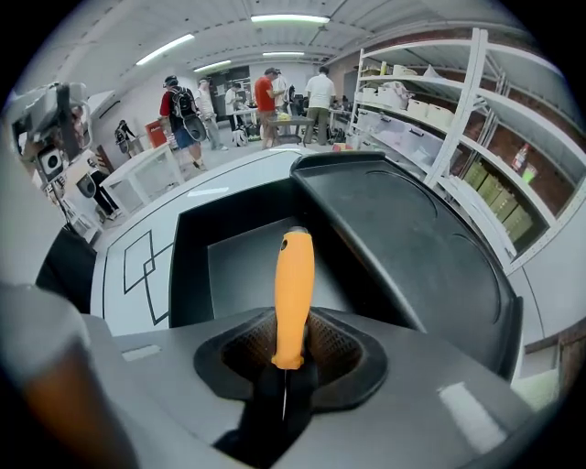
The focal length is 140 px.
Measured point to point, the screwdriver @ (295, 292) and pixel (324, 136) are 331.4 cm apart.
Pixel (306, 121) has a depth from the camera of 157.3 cm.
The Euclidean distance from pixel (329, 170) to pixel (293, 108) measures 351.3 cm.
The distance between the lens and the screwdriver @ (295, 292) is 8.3 cm.
The distance from the camera to pixel (365, 179) is 12.2 cm.
Pixel (168, 200) lies at roughly 22.9 cm from the camera.
Checking pixel (329, 170) against pixel (293, 108), the one with less depth is pixel (329, 170).
Looking at pixel (238, 267) and pixel (324, 136), the one further back is pixel (324, 136).
